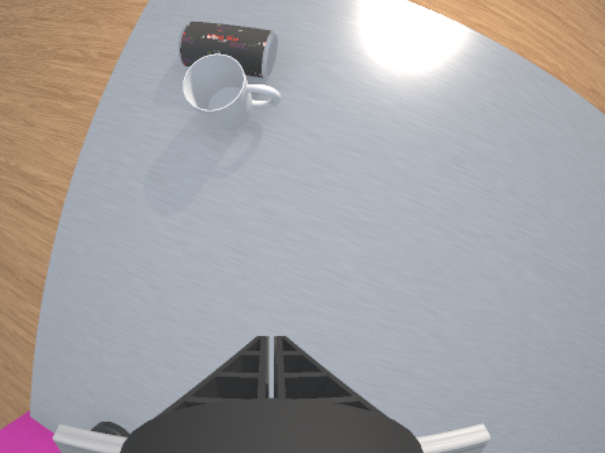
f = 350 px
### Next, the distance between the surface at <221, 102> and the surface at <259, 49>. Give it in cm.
10 centimeters

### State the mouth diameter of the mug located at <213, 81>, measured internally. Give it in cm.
7 centimeters

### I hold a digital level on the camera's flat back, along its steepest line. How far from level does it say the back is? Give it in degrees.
0 degrees

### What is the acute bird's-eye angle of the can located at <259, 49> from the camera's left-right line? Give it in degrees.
14 degrees

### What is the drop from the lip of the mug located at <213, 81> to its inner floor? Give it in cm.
9 centimeters

